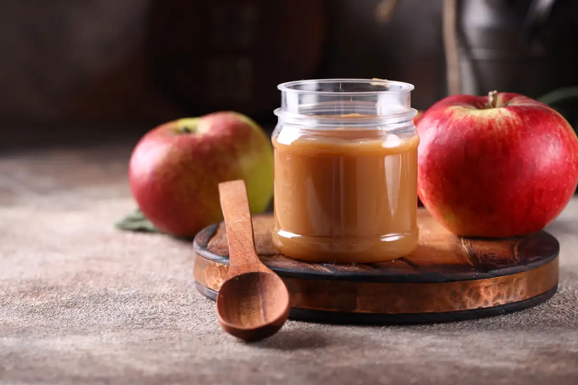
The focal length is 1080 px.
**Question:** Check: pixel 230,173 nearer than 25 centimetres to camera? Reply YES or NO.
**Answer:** NO.

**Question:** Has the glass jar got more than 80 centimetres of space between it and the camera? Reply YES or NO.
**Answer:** NO.

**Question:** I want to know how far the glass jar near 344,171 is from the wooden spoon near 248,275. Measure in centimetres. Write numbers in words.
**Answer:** Six centimetres.

